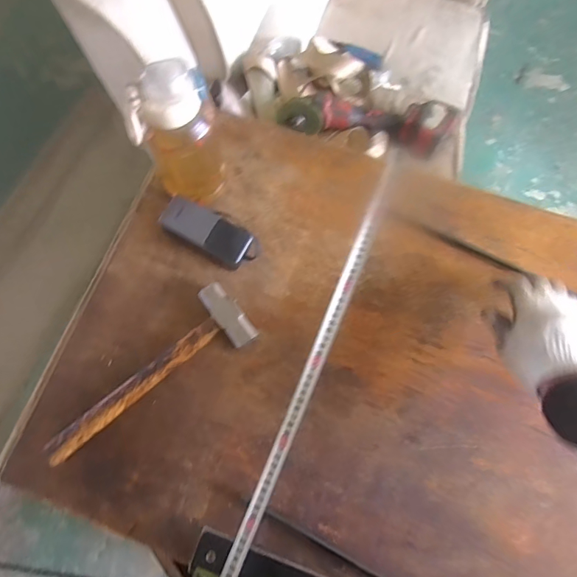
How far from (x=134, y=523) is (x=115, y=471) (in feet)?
0.22

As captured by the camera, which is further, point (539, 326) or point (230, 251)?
point (230, 251)

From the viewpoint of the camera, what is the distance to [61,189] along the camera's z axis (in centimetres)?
151.8

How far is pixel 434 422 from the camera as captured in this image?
0.58 m

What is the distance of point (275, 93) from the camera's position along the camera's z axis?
3.106 ft

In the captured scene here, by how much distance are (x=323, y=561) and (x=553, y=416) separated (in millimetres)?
325

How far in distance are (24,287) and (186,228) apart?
1.16 m

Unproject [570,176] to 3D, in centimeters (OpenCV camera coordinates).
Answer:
(105.9, -42.4, 156.0)

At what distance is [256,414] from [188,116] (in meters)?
0.39

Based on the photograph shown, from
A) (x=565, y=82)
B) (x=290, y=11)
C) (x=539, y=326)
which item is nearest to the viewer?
(x=539, y=326)

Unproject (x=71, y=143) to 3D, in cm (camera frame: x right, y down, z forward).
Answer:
(-85.7, -57.4, 156.0)

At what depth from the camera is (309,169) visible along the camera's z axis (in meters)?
0.67

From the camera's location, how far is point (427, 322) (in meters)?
0.62

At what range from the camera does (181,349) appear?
22.38 inches

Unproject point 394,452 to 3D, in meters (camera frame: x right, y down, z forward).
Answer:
(0.141, 0.219, 0.569)

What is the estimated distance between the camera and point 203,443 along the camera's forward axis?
562 millimetres

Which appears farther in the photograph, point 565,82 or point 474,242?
point 565,82

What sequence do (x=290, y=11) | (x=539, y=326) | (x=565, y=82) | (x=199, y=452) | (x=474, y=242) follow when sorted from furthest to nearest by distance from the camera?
(x=565, y=82)
(x=290, y=11)
(x=474, y=242)
(x=199, y=452)
(x=539, y=326)

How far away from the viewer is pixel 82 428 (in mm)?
539

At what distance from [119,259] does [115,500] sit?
13.01 inches

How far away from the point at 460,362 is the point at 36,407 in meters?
0.59

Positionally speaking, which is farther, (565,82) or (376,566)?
(565,82)

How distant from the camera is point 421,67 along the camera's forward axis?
1.23 m
